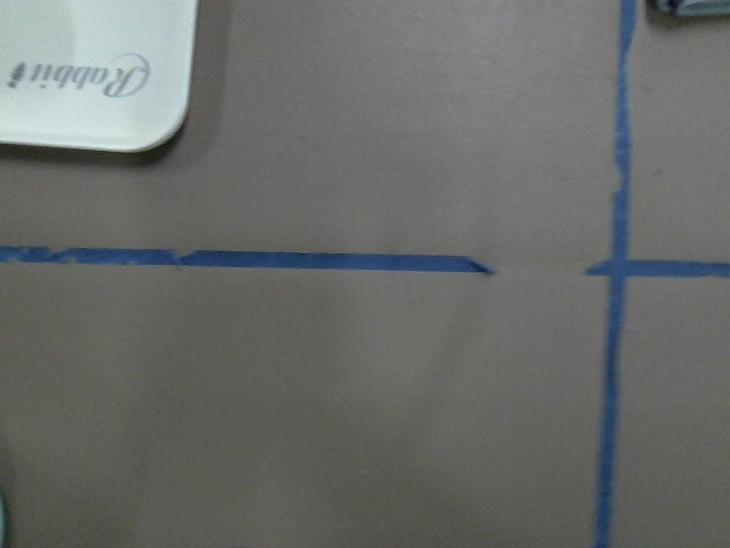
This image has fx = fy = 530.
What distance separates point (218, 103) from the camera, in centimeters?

32.3 centimeters

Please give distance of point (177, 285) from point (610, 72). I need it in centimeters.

29.1 centimeters

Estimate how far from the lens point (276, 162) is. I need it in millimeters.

321 millimeters

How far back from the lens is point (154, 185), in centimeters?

32.3 centimeters

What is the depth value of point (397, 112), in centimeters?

31.9 centimeters

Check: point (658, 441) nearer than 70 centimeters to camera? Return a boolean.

true

